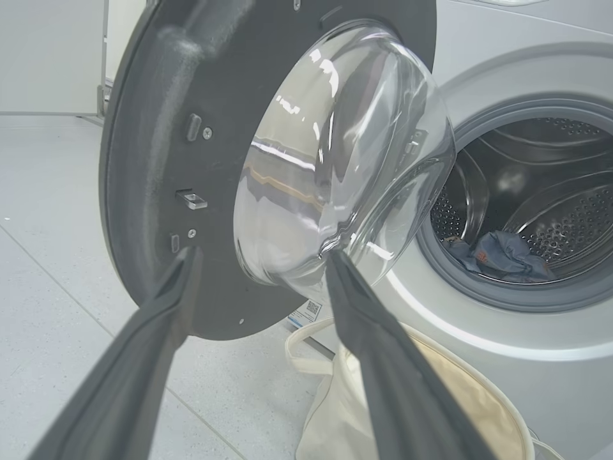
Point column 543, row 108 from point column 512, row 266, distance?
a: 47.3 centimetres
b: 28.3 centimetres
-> b
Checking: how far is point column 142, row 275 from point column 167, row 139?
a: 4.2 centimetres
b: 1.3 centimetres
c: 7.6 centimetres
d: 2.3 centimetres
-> c
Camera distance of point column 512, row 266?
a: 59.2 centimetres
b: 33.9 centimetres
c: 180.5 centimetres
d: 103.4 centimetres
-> a
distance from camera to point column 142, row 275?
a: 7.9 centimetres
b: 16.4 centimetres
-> b
